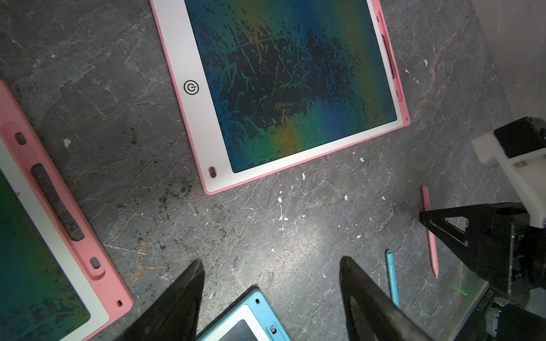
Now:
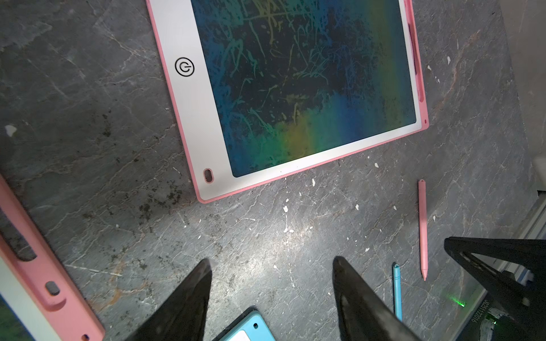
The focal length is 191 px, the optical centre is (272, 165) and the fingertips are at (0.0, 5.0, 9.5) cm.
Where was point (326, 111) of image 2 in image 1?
[310, 115]
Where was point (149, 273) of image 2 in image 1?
[167, 253]
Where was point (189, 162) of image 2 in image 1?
[197, 162]
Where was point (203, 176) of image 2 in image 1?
[208, 173]
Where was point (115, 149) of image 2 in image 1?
[139, 154]
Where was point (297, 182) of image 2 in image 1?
[289, 176]
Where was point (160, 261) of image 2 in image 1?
[176, 243]
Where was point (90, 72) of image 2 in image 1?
[121, 97]
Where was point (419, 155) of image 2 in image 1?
[403, 149]
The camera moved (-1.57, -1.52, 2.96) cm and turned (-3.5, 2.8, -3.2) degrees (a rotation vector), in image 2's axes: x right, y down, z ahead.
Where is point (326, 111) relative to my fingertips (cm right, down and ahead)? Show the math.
Same point in image 1: (310, 115)
Lens distortion: small
With the camera's turn undone = (310, 115) rotated by (3.5, -2.8, 3.2) degrees = (304, 105)
Parallax in x = 304 - 326 = -22 px
Pixels from centre = 304 - 272 = 32 px
Depth = (focal length * move right - pixels from centre * move ahead) / parallax = (191 * (-1.57) - 32 * 2.96) / (-22) = (-299.87 - 94.72) / (-22) = -394.59 / (-22) = 17.9 cm
Right of the camera ≈ 5.1 cm
Down from the camera ≈ -4.7 cm
Offset = (right, down, depth) - fingertips = (5.1, -4.7, 17.9) - (0.0, 5.0, 9.5) = (5.1, -9.7, 8.4) cm
Between the fingers? no
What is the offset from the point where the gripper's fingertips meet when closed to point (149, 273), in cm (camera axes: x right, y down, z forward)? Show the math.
Same point in image 1: (167, 253)
Lens distortion: small
With the camera's turn undone = (167, 253) rotated by (3.5, -2.8, 3.2) degrees = (153, 235)
Parallax in y = 235 - 273 = -38 px
Pixels from centre = 235 - 165 = 70 px
Depth = (focal length * move down - pixels from centre * move ahead) / parallax = (191 * (-1.52) - 70 * 2.96) / (-38) = (-290.32 - 207.2) / (-38) = -497.52 / (-38) = 13.1 cm
Right of the camera ≈ -8.4 cm
Down from the camera ≈ 7.0 cm
Offset = (right, down, depth) - fingertips = (-8.4, 7.0, 13.1) - (0.0, 5.0, 9.5) = (-8.4, 2.0, 3.6) cm
Between the fingers? no
